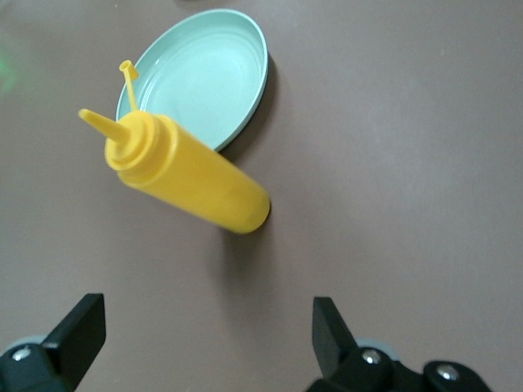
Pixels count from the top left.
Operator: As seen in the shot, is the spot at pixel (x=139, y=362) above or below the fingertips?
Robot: below
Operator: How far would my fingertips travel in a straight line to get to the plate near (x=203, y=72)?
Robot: 12.0 inches
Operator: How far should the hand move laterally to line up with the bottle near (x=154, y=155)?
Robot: left 1.3 inches
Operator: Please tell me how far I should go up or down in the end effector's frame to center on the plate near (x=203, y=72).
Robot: up 5.9 inches
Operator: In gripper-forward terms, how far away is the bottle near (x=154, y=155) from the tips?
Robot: 1.5 inches
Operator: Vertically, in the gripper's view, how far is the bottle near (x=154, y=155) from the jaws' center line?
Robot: up 2.6 inches
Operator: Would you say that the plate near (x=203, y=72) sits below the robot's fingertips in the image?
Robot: no
